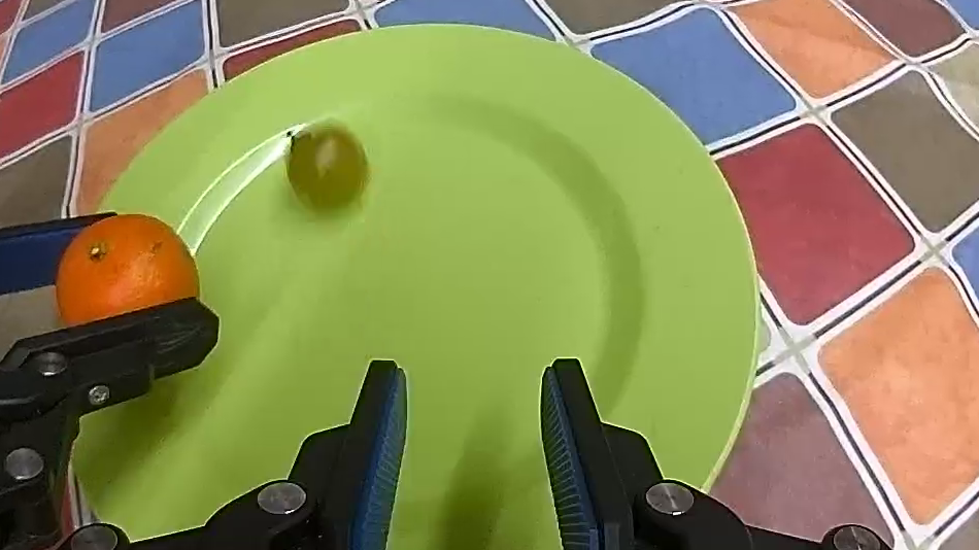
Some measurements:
Is the green fruit seen at (x=323, y=155) more than 1 cm wide from edge to edge? Reply YES or NO. -> YES
With respect to the green plate seen at (x=541, y=210), is the green fruit seen at (x=323, y=155) on the right or the left as seen in the photo? -> Left
